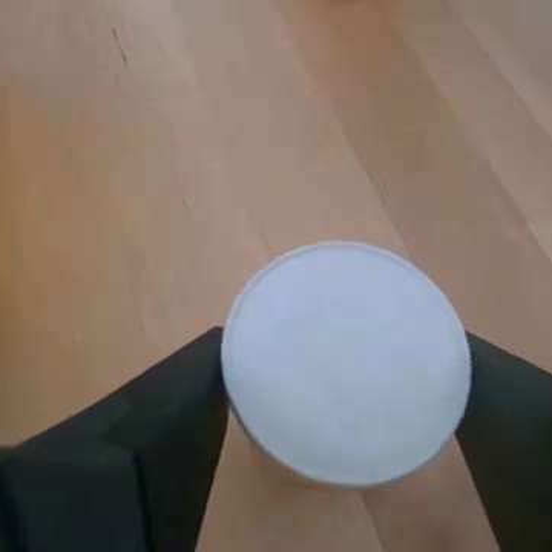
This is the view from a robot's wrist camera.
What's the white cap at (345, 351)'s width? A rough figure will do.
5 cm
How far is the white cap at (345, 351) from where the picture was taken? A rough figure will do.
9 cm
